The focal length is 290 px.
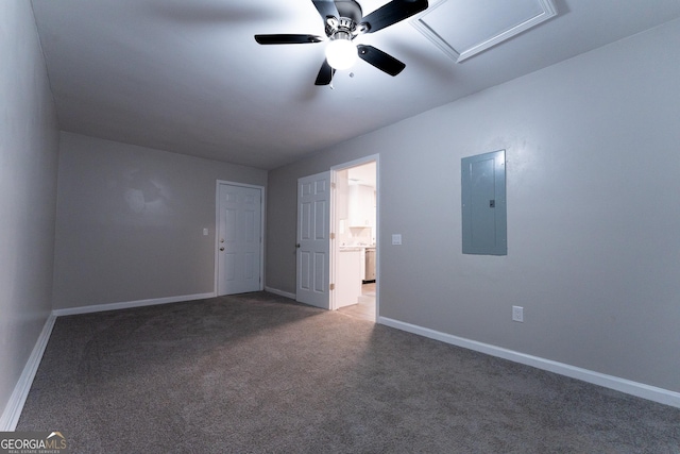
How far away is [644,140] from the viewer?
2.08 meters

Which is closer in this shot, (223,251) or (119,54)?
(119,54)

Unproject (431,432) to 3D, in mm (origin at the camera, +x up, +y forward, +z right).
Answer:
(-1168, 1646, 523)

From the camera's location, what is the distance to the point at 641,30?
208cm

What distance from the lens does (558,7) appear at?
1.88 metres

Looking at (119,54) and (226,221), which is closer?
(119,54)

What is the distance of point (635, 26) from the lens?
2.04m

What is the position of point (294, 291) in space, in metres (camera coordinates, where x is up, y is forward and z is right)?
(-1.19, 5.30, -0.83)

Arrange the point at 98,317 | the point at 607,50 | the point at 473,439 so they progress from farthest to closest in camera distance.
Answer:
the point at 98,317 > the point at 607,50 > the point at 473,439

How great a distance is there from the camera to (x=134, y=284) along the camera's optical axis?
4.60 m

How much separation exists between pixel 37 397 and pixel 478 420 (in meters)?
2.87

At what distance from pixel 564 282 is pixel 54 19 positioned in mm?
4298

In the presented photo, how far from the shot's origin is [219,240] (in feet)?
18.0

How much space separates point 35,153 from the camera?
7.72 ft

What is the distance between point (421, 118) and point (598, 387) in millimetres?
2948

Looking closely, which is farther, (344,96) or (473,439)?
(344,96)

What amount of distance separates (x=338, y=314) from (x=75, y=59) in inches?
154

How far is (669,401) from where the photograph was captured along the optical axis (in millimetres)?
1931

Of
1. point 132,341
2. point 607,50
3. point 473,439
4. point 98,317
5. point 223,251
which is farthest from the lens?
point 223,251

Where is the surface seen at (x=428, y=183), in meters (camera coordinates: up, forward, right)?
(0.50, 3.33, 1.02)

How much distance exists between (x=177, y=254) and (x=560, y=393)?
5342 millimetres

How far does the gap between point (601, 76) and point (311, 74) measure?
7.68 feet

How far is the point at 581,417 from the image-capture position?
1800 mm
